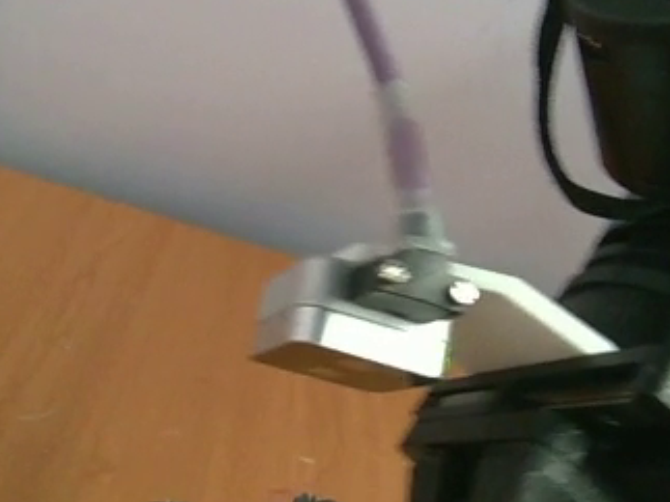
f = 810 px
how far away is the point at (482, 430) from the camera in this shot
21.6 cm
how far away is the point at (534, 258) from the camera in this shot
78.7 cm
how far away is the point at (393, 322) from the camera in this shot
19.8 cm
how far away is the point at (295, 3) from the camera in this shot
68.4 cm
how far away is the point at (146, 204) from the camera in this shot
77.7 cm
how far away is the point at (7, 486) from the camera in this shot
43.5 cm
